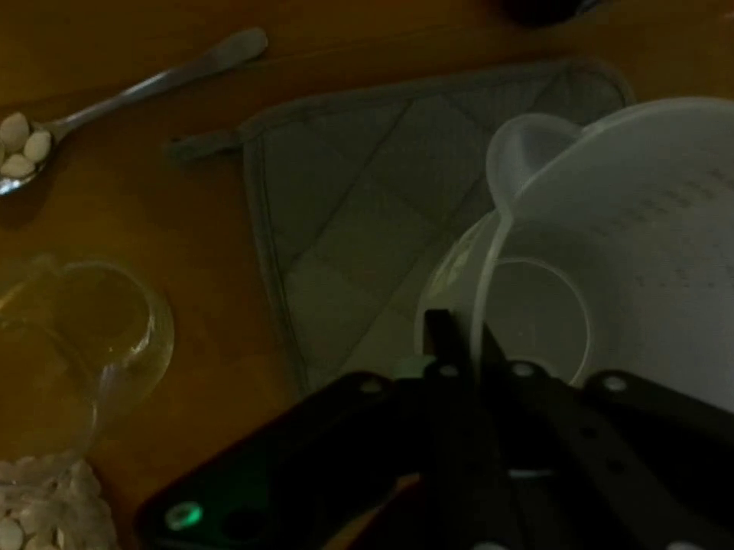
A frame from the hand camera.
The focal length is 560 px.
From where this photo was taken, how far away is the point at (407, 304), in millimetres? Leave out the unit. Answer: 327
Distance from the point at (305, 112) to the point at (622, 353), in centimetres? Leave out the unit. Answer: 19.0
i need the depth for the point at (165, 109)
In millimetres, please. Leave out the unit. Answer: 286
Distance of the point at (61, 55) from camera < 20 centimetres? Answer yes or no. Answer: No
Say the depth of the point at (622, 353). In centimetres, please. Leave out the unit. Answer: 24.1
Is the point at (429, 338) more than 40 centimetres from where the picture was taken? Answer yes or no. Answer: No
